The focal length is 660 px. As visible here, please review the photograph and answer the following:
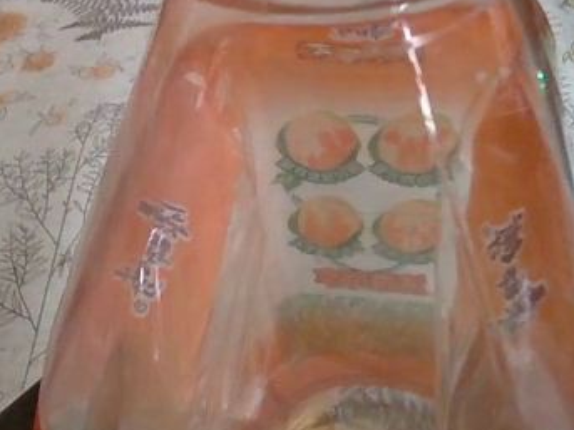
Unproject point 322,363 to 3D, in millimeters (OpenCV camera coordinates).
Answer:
(10, 43, 198)

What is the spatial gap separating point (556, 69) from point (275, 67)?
139mm

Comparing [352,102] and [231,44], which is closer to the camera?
[352,102]

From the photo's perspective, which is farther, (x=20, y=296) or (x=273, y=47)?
(x=273, y=47)

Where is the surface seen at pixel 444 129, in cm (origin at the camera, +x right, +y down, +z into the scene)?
(6.4, -3.5, 26.5)

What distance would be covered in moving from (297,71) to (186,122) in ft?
0.180

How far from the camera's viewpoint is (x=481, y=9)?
33.9 cm

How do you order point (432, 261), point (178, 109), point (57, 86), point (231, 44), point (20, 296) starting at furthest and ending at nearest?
point (57, 86)
point (231, 44)
point (178, 109)
point (20, 296)
point (432, 261)

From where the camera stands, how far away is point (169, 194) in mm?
245

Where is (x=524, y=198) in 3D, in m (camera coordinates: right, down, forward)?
(0.091, -0.007, 0.251)

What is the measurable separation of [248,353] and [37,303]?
0.327 ft

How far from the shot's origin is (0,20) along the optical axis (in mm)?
397

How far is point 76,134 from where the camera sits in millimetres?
316

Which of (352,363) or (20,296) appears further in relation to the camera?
(20,296)

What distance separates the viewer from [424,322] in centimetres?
20.7

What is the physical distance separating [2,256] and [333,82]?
0.156 m

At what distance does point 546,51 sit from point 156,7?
225 mm

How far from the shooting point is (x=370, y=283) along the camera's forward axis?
217 mm

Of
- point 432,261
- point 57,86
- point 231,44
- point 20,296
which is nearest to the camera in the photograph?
point 432,261

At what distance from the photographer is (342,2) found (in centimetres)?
31.6

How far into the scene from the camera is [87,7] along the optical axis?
0.397 metres

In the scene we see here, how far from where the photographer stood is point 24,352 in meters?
0.238

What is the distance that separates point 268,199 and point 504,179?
3.64 inches
